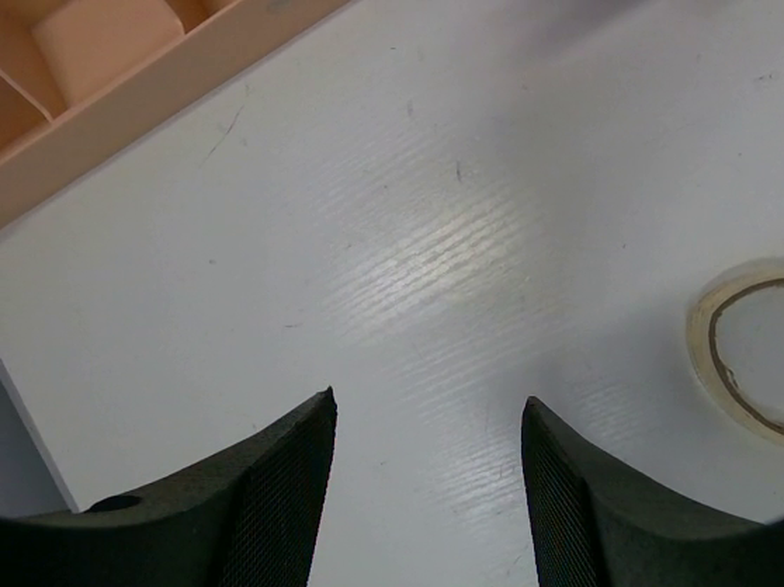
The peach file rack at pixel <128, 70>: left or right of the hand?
Left.
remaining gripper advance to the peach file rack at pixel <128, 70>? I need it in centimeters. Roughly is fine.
About 19 cm.
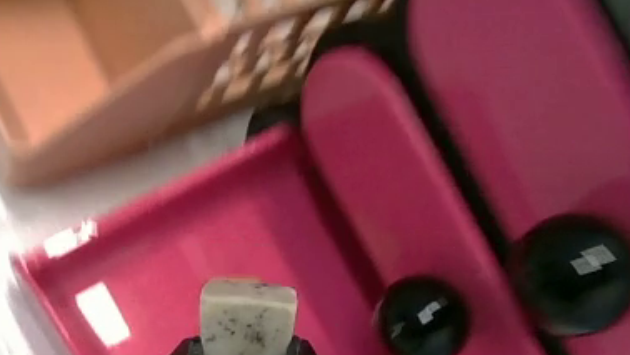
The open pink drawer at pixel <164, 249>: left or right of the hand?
Left.
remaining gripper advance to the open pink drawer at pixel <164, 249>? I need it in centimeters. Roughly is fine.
About 10 cm.
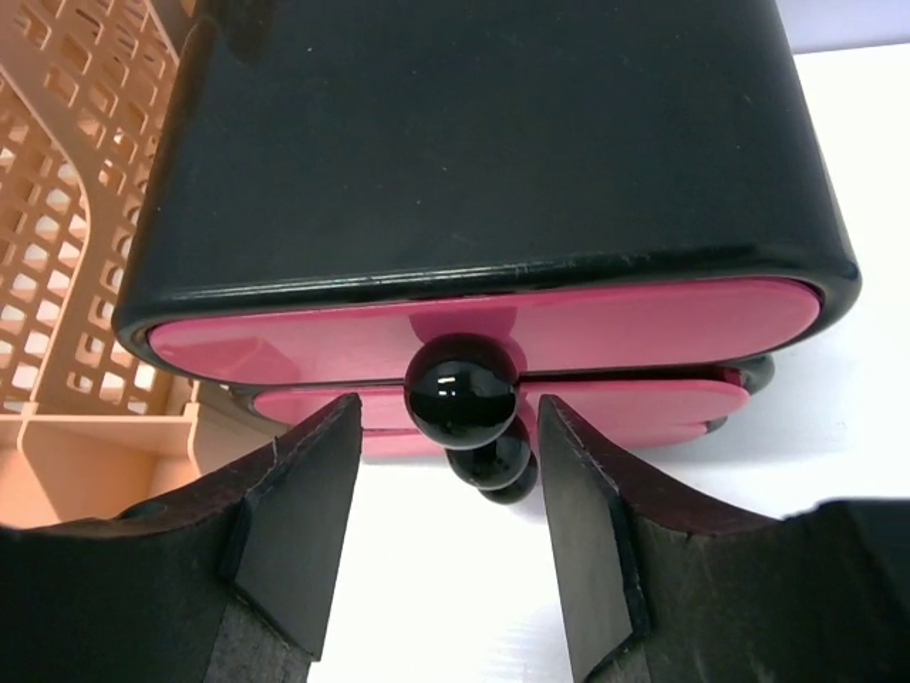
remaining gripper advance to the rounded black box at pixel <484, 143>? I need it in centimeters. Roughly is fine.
About 4 cm.
